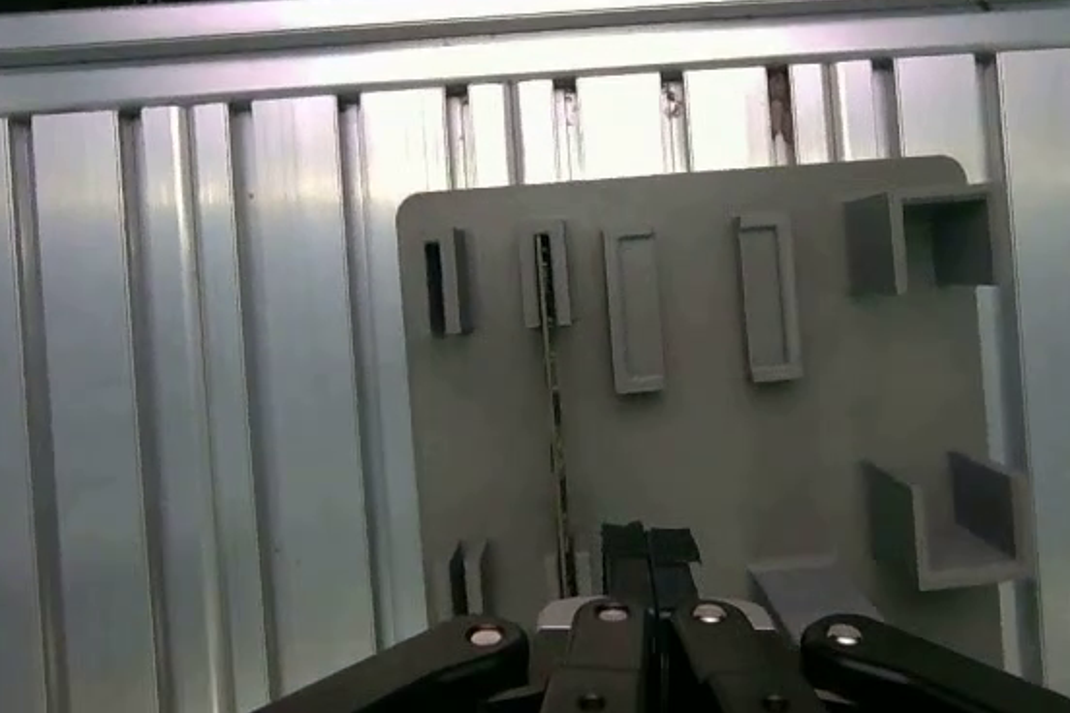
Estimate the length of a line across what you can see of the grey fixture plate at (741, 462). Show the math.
Physical size ≈ 20.6 cm
Edges: (415, 446), (981, 407)
Apparent size = √((981 − 415)² + (446 − 407)²) = 567 px
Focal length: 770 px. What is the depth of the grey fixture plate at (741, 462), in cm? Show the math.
Depth = focal length × physical size / apparent size = 770 × 20.6 / 567 = 28.0 cm
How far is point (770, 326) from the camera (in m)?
0.268
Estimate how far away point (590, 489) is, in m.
0.274
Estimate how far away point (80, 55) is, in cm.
28.1
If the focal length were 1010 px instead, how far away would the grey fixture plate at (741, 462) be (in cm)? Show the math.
Depth = focal length × physical size / apparent size = 1010 × 20.6 / 567 = 36.7 cm
